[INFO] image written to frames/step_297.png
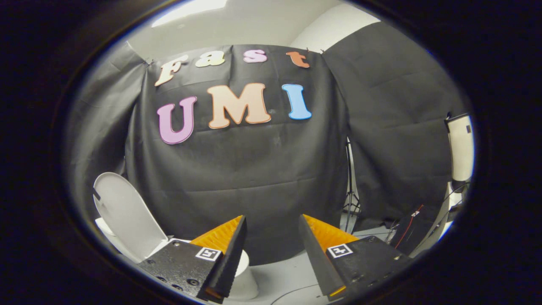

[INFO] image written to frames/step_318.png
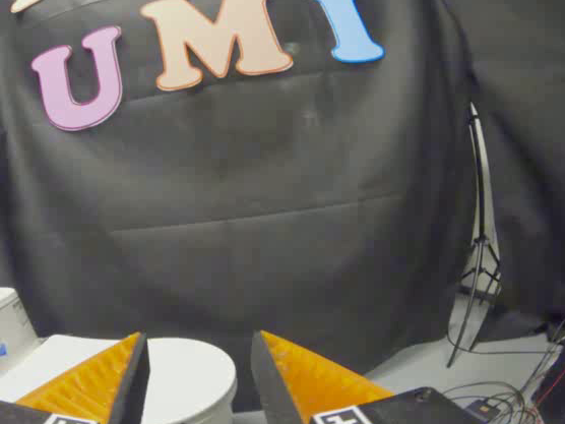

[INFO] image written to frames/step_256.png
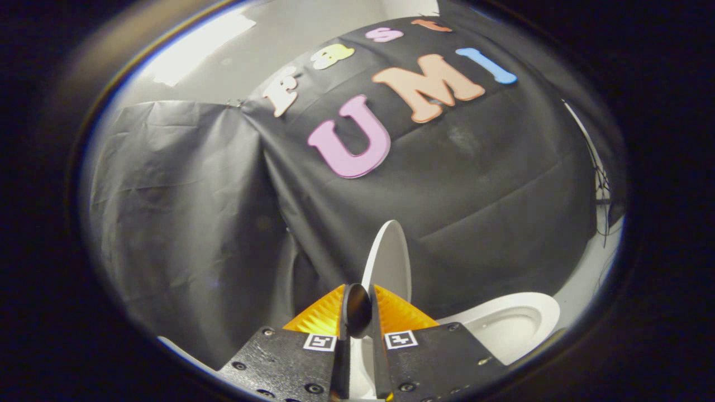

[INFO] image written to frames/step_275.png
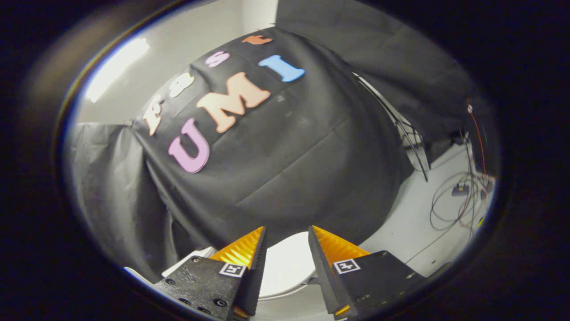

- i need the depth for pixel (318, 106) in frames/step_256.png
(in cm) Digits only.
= 69.6
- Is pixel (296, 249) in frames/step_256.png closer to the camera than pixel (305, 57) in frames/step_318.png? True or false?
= true
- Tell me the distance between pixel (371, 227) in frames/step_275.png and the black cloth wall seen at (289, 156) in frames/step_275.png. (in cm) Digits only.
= 67.2
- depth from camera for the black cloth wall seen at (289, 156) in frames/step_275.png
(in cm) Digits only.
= 69.2
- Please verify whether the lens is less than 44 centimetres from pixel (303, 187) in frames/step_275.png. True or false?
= false
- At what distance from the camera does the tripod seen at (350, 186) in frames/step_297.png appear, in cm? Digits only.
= 101.4
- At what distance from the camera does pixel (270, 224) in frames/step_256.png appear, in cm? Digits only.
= 61.0
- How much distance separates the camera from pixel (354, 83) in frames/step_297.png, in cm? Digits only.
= 90.8
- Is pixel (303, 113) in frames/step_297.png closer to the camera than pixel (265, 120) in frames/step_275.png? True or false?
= false
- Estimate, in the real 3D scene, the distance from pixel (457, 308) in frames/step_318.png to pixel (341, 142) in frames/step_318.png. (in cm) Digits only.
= 90.4
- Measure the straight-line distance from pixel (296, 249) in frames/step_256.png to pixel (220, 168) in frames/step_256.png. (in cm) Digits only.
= 55.7
